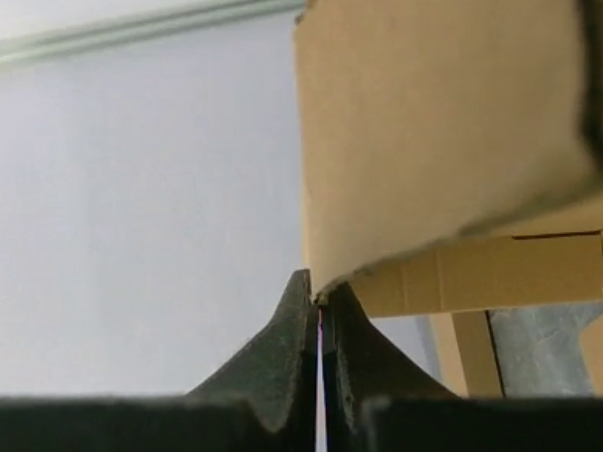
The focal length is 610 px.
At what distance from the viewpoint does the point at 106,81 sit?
2.913 feet

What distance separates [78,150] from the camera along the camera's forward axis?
2.832 ft

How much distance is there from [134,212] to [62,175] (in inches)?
4.60

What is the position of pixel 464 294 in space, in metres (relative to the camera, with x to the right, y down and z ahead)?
(0.065, 0.028, 0.240)

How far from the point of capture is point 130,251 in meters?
0.83

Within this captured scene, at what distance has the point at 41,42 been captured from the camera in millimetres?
883

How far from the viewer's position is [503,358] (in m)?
0.43

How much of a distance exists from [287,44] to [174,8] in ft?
0.57

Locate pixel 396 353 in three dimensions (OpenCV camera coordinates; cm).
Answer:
(1.5, 2.0, 9.6)

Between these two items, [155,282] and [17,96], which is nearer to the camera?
[155,282]

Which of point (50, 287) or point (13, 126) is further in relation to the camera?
point (13, 126)

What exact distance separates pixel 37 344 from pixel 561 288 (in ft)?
2.37

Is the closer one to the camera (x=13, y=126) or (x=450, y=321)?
(x=450, y=321)

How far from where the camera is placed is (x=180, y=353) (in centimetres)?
79.1

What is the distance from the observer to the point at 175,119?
0.87 meters

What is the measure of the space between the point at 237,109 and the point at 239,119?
1.7 cm

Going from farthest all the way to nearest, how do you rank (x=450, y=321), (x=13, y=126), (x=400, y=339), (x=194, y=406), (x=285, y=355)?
(x=13, y=126), (x=400, y=339), (x=450, y=321), (x=285, y=355), (x=194, y=406)

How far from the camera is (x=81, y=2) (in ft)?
2.75

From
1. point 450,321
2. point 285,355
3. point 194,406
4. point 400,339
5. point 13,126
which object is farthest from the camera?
point 13,126

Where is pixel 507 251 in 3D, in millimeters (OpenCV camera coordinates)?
(83, 10, 239)

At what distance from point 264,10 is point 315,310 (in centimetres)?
85.4

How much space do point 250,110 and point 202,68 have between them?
0.10 meters

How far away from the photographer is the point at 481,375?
17.35 inches
